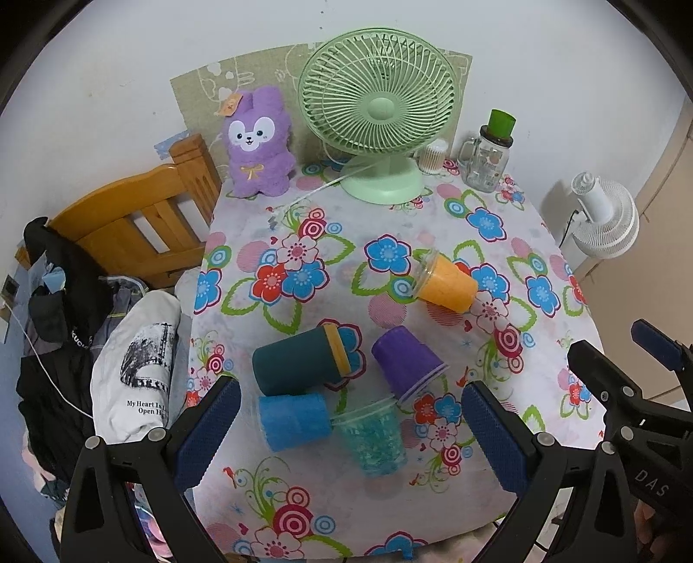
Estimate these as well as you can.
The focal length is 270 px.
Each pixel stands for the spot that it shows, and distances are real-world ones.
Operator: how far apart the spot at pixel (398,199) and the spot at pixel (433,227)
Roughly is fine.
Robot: 3 in.
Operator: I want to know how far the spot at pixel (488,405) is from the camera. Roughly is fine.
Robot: 3 in.
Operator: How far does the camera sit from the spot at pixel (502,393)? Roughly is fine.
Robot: 12 in.
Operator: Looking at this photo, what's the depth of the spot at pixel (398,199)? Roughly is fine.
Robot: 18 in.
